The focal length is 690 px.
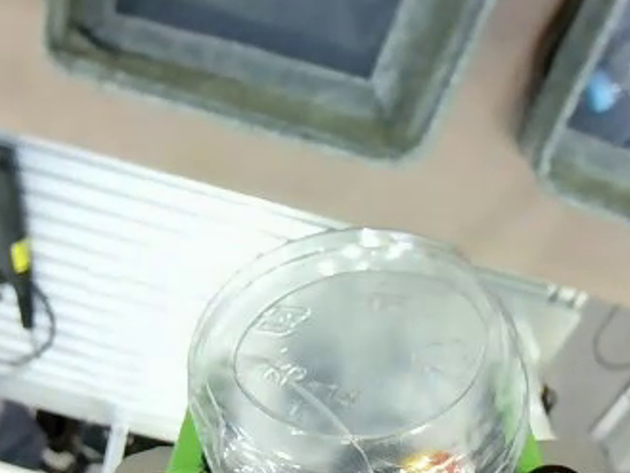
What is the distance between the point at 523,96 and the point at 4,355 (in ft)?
2.48

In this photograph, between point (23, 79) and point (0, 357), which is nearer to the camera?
point (23, 79)

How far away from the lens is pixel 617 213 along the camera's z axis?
0.53m

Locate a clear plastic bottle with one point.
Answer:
[360, 387]

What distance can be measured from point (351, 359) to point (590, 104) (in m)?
0.47

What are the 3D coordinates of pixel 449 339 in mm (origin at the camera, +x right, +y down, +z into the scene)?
(22, 17, 115)

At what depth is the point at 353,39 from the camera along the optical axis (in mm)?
526

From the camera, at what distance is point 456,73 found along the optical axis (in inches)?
18.36

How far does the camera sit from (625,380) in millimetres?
2052

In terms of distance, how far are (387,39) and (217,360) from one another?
442 mm

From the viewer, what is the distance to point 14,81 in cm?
54.2

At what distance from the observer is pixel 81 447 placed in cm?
175.5

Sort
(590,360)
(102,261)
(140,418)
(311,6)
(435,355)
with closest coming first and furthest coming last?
(435,355) < (311,6) < (102,261) < (140,418) < (590,360)

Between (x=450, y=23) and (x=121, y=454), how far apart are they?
31.98 inches

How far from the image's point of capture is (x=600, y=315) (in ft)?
6.26

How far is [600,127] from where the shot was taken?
57.1 cm

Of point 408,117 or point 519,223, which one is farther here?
point 519,223

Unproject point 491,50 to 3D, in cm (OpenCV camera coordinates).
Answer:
(14.1, -14.7, 53.8)
